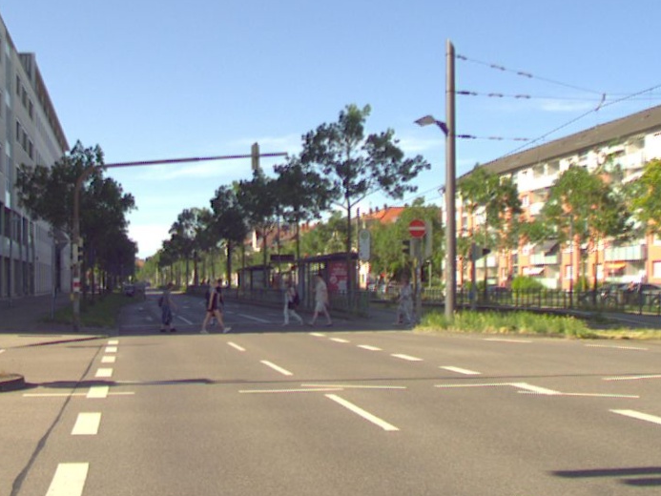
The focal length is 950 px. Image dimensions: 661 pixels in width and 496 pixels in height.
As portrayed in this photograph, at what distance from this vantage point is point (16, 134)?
239 ft

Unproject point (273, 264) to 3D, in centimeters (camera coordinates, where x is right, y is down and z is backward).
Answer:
(-395, 107, -6478)

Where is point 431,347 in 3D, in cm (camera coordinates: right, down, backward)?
(228, 231, -2334)

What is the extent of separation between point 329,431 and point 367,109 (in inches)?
1352

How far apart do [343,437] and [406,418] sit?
1.59 meters

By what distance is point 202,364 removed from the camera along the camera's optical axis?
1804cm

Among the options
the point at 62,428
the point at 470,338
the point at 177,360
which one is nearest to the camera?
the point at 62,428

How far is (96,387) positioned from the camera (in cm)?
1341

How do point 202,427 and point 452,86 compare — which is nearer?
point 202,427

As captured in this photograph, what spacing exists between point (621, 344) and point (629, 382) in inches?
419

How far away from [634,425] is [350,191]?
103ft

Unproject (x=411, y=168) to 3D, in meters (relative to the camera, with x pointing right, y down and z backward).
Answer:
(3.28, -3.31, -42.53)

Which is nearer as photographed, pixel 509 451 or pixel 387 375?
pixel 509 451

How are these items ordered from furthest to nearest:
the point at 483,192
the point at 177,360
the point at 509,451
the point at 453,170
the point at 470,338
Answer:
the point at 483,192 > the point at 453,170 > the point at 470,338 > the point at 177,360 > the point at 509,451

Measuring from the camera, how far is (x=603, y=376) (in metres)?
15.9

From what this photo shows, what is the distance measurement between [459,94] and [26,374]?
17.8 m

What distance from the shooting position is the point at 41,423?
9.67 metres

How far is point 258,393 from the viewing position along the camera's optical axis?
1290cm

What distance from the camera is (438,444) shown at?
889cm

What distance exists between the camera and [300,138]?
4275 centimetres

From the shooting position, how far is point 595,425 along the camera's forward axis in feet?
33.9

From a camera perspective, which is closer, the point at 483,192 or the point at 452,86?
the point at 452,86

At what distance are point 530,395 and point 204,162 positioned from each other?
64.3 feet
